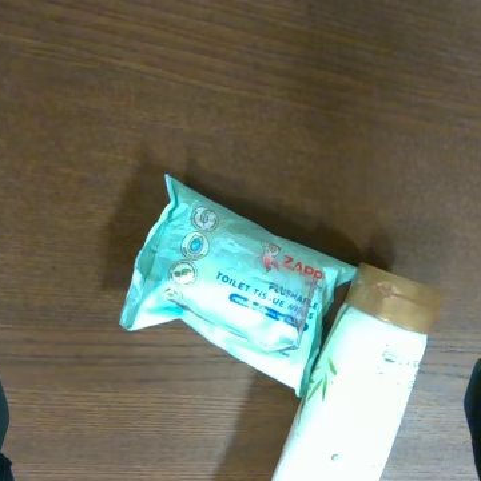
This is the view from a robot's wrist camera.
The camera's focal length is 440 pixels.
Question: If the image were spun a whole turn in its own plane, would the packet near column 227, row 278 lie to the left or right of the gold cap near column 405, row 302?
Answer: left

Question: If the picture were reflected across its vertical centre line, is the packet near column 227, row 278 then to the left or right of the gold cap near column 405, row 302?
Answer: right

